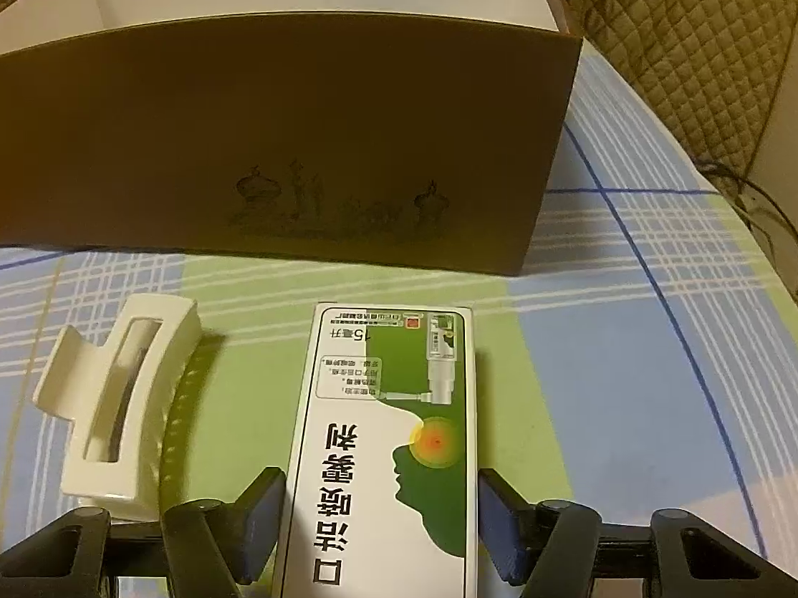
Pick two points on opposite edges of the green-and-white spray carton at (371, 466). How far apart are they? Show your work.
Physical size ≈ 4.7 cm
Edge pixels: (290, 464), (477, 470)
Size in the image = √((477 − 290)² + (470 − 464)²) = 187 px
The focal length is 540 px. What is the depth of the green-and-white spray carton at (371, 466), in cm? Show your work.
Depth = focal length × physical size / size in the image = 540 × 4.7 / 187 = 13.6 cm
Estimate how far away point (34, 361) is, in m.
0.211
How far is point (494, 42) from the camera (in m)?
0.141
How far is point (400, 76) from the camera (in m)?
0.156
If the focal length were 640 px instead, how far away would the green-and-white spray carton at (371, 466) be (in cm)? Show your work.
Depth = focal length × physical size / size in the image = 640 × 4.7 / 187 = 16.1 cm
